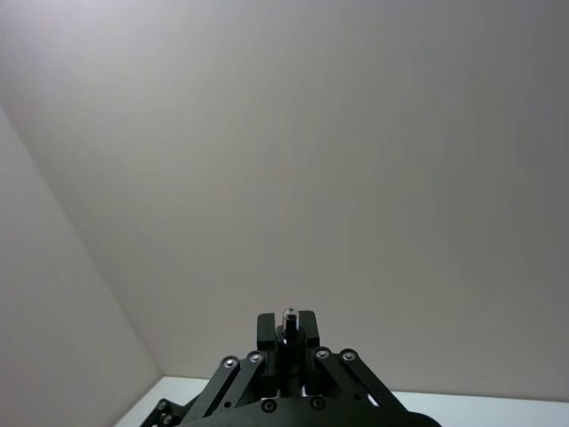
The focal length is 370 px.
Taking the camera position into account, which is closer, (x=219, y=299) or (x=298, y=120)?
(x=298, y=120)

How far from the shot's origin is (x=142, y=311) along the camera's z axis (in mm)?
831

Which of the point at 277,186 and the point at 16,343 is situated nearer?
the point at 277,186

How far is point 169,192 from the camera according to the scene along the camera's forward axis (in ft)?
2.031

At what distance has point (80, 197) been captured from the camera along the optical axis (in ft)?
2.490

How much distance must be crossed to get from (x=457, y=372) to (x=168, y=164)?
520 millimetres

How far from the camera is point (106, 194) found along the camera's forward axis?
0.705 m

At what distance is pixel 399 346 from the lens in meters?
0.524

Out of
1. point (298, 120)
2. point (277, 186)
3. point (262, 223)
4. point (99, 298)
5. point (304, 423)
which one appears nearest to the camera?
point (304, 423)

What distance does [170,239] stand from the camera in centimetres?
67.0

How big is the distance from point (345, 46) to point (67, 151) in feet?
1.913

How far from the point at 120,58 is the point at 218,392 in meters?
0.555

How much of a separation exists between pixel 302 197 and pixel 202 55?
229 mm

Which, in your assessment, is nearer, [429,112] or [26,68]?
[429,112]

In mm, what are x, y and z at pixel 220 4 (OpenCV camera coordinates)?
(-77, -251, 438)

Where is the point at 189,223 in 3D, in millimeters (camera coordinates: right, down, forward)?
(-162, 18, 628)

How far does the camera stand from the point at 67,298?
0.720 metres

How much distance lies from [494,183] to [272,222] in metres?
0.288

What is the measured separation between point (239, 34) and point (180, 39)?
9.4cm

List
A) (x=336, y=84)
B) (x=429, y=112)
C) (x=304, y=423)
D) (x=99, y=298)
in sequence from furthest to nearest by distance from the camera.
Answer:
1. (x=99, y=298)
2. (x=336, y=84)
3. (x=429, y=112)
4. (x=304, y=423)

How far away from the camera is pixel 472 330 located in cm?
45.9

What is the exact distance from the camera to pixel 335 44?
15.70 inches

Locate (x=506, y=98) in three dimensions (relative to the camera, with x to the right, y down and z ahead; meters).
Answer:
(0.206, -0.107, 0.343)
